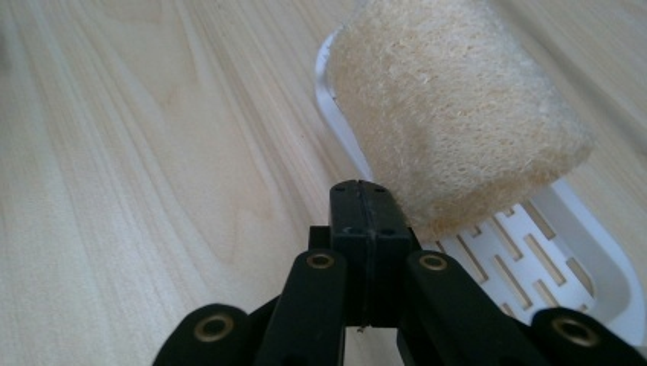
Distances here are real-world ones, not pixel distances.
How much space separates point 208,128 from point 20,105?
0.090 m

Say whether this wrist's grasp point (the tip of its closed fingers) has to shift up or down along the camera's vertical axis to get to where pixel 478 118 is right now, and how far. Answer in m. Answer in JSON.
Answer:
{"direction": "up", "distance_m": 0.026}

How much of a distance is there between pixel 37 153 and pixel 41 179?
0.044 feet

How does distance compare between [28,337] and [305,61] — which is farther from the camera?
[305,61]

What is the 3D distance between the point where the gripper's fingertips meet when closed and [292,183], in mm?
39

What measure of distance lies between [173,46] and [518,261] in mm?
189

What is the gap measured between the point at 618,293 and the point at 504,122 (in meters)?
0.083

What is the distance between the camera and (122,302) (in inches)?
4.91

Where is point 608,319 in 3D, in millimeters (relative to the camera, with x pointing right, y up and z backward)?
(101, -49, -117)

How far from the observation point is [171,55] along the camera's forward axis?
167mm

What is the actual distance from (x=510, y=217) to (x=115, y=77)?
19.4 centimetres

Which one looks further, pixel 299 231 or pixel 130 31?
pixel 130 31

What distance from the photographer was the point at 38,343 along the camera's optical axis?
0.119m

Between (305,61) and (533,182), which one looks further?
(305,61)

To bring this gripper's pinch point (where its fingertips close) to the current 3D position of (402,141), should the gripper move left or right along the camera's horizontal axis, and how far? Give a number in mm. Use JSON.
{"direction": "right", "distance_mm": 18}

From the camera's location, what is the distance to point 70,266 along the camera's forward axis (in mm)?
129

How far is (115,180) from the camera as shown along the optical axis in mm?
142

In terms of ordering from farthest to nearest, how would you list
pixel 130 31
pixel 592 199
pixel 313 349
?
pixel 130 31 → pixel 592 199 → pixel 313 349

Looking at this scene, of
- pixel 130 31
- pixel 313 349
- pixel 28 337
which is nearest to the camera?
pixel 313 349

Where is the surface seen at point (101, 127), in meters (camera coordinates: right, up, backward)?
(-0.102, 0.025, -0.151)

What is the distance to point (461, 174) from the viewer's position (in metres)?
0.099

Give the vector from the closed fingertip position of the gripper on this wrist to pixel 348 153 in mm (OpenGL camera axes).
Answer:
(3, 20, -37)

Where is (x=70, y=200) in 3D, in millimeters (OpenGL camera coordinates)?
(-106, -8, -138)

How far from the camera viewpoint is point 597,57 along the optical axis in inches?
6.98

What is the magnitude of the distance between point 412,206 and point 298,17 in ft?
0.426

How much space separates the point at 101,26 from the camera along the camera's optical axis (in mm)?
172

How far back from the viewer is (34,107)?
0.506 ft
